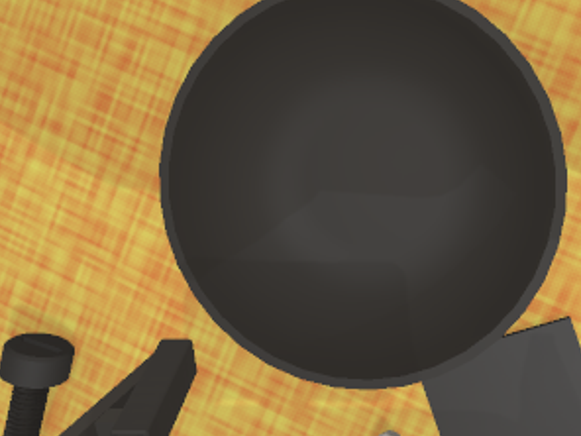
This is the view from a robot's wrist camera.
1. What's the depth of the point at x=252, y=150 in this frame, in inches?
9.1 inches.
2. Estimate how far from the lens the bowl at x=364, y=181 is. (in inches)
8.9 inches.
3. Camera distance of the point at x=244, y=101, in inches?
8.8 inches.
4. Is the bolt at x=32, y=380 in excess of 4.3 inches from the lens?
Yes.
